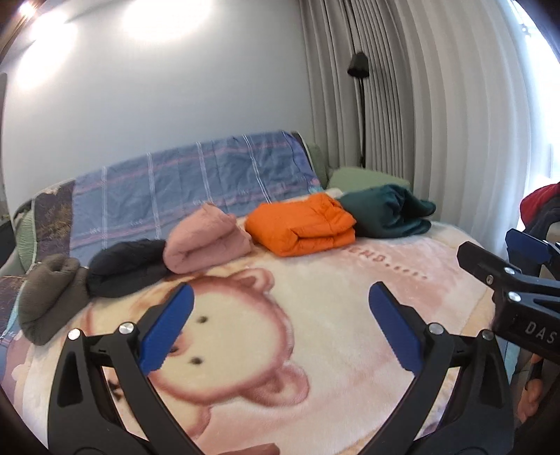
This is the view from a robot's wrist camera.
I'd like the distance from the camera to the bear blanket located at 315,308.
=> 339 mm
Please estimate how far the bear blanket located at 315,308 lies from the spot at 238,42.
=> 1776 mm
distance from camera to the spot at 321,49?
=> 1261 mm
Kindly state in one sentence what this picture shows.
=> The picture shows a row of folded clothing items on a bed with a bear-patterned cover, seen from behind black grippers with blue pads.
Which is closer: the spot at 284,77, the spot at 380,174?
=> the spot at 380,174
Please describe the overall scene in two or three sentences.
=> The photo shows a bed with a pale cover printed with cartoon bears, and several folded or bundled garments in grey, black, pink, orange and dark green are arranged in a row across it. Behind them is a blue patterned fabric, with a plain wall and a light grey curtain in the background. Black gripper parts with blue pads extend into the foreground.
